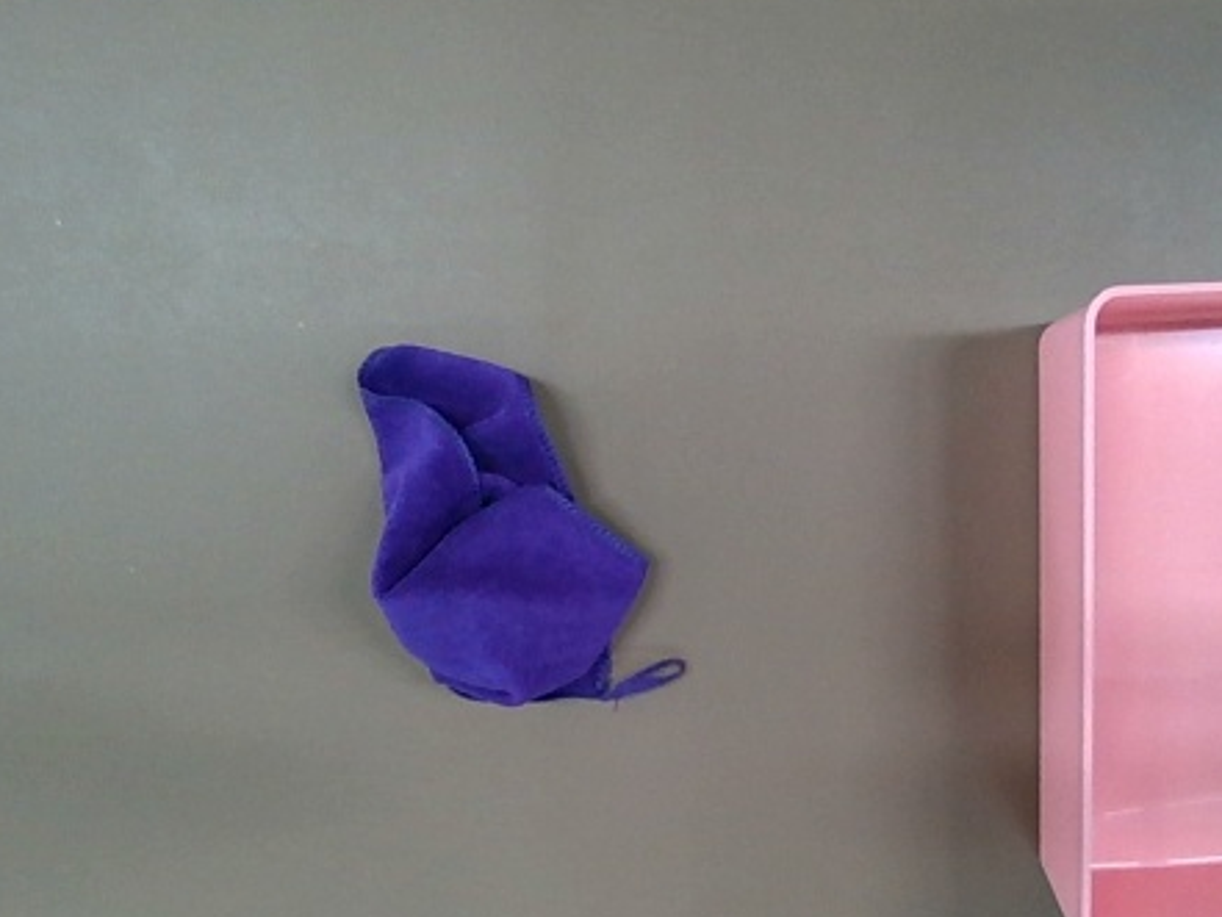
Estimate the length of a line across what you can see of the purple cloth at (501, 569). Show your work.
Actual size ~ 20.3 cm
Endpoints: (366, 364), (586, 697)
Size in the image = sqrt((586 - 366)**2 + (697 - 364)**2) = 399 px
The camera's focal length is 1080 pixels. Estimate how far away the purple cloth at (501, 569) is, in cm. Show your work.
Depth = focal length * actual size / size in the image = 1080 * 20.3 / 399 = 54.9 cm
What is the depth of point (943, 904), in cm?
60.4
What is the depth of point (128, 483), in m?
0.56
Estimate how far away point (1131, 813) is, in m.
0.59
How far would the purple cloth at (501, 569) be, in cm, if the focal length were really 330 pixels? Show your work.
Depth = focal length * actual size / size in the image = 330 * 20.3 / 399 = 16.8 cm
